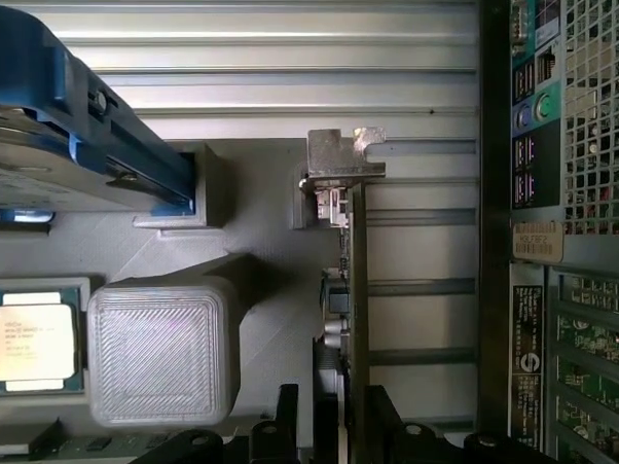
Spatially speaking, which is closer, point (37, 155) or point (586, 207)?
point (37, 155)

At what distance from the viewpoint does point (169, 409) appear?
76 mm

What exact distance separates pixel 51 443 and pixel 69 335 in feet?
0.181

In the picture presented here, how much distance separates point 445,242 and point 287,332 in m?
0.099

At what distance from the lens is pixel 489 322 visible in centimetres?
21.3

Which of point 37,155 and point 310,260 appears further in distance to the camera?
point 310,260

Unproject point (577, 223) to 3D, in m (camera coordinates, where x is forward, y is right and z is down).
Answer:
(0.163, 0.107, -0.003)

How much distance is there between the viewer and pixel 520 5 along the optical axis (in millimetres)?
197

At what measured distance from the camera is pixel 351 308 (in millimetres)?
135

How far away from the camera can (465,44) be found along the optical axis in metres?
0.225

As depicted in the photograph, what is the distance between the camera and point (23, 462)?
0.179 meters

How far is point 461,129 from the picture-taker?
0.224 m

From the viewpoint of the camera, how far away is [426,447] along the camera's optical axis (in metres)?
0.094

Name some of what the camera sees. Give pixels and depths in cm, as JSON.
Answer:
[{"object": "gpu", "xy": [359, 288], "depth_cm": 13.6}, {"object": "grey holder", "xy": [270, 350], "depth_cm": 21.4}]

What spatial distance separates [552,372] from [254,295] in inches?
6.05

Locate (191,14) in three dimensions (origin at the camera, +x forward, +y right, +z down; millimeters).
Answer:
(219, -64, -118)

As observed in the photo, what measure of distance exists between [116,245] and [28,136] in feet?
0.453
